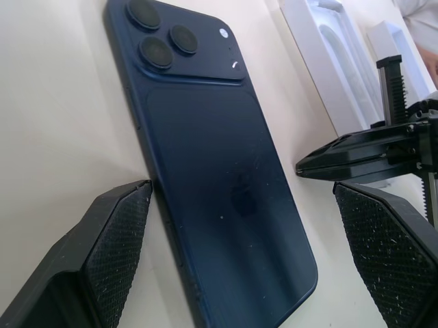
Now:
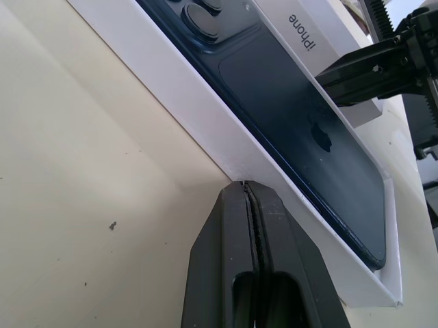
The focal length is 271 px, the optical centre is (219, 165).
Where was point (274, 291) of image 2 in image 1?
on the gripper
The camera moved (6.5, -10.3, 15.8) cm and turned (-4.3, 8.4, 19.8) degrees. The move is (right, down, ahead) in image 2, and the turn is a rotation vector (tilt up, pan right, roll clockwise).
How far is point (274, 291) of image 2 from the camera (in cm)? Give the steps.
Same point in image 1: it moves with the camera, so can't triangulate
Depth ≈ 5.9 cm
